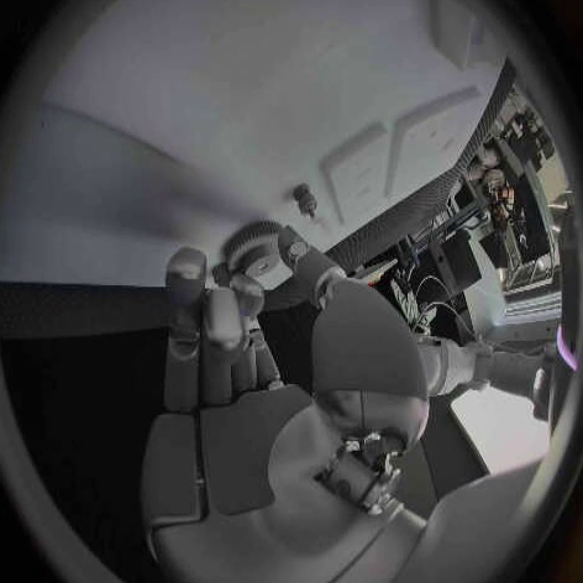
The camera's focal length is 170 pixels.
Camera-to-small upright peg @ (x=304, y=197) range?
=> 11.2 cm
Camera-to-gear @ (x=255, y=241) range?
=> 12.7 cm
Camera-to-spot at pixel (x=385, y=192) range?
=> 16.9 cm
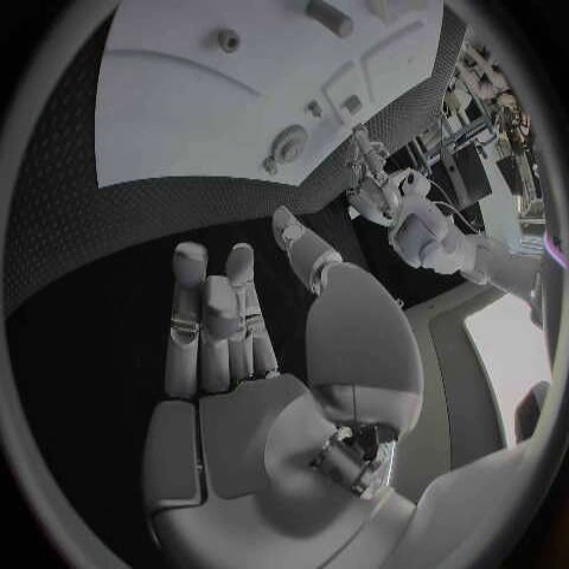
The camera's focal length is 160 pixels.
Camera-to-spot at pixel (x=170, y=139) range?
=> 10.6 cm
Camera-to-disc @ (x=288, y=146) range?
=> 19.8 cm
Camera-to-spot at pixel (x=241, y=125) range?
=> 14.4 cm
